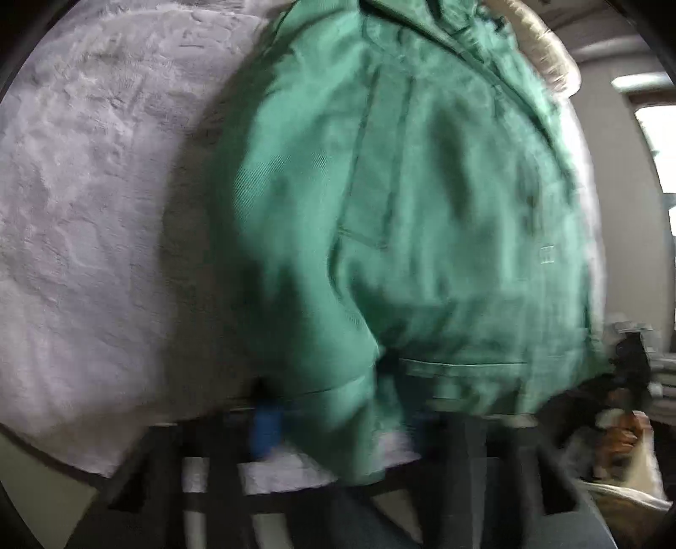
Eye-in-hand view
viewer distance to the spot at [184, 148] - 74 mm
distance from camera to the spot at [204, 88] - 73 mm
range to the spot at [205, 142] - 77 mm
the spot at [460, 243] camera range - 101 mm
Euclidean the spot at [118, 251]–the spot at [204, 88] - 72 mm
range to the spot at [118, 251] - 66 mm
